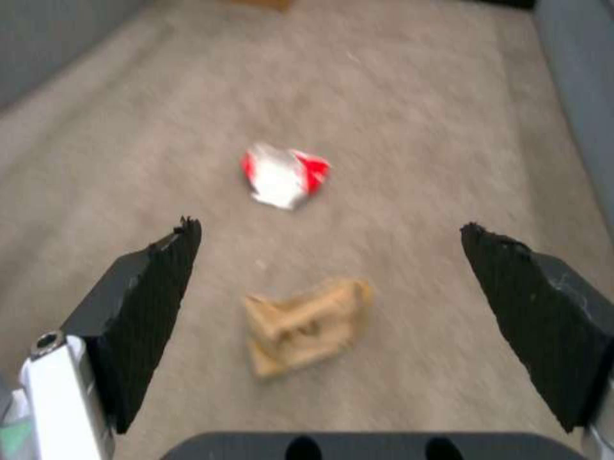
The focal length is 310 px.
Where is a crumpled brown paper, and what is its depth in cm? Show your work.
Position in the image: (307, 325)
Endpoints: (247, 339), (366, 315)
Size in pixels = √((366 - 247)² + (339 - 315)²) = 121 px
Actual size ≈ 16.5 cm
Distance from the camera = focal length × actual size / size in pixels = 310 × 16.5 / 121 = 42.3 cm
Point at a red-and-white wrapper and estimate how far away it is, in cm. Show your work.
Position in the image: (284, 176)
Endpoints: (240, 163), (319, 188)
Size in pixels = √((319 - 240)² + (188 - 163)²) = 83 px
Actual size ≈ 15.2 cm
Distance from the camera = focal length × actual size / size in pixels = 310 × 15.2 / 83 = 56.8 cm
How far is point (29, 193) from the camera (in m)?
0.568
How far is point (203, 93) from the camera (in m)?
0.765
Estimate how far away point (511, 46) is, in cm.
97.0
